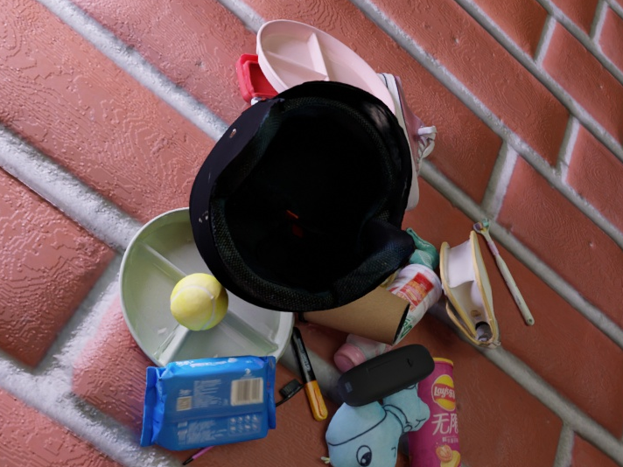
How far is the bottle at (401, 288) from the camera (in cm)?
110.1
